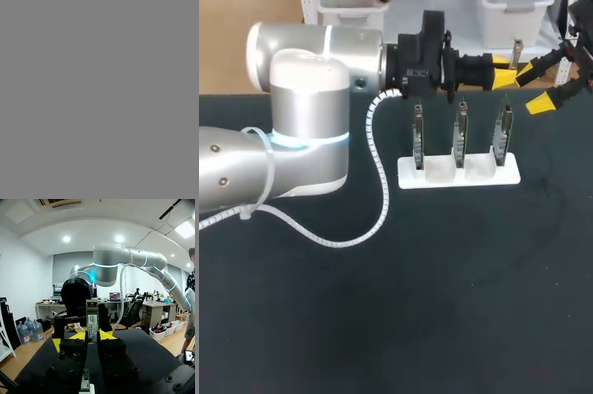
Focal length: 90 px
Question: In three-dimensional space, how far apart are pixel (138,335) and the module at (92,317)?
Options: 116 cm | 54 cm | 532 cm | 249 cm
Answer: 54 cm

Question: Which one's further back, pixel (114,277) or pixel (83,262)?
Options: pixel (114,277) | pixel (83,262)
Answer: pixel (83,262)

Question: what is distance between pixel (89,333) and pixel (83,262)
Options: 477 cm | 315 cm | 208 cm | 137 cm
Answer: 315 cm

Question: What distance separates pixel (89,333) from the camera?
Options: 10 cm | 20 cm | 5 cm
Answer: 10 cm

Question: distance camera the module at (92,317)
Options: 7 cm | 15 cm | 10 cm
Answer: 10 cm

